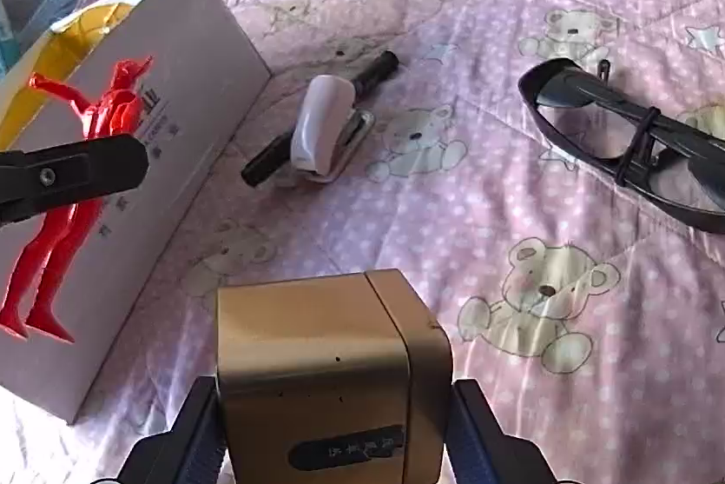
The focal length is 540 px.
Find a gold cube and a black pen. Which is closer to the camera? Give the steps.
Gold cube: pixel (322, 381), depth ≈ 10.9 cm
Black pen: pixel (379, 70), depth ≈ 34.3 cm
Compare the depths: 10.9 < 34.3
Answer: gold cube
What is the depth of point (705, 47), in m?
0.242
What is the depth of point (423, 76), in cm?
33.2
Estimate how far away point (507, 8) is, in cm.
33.5
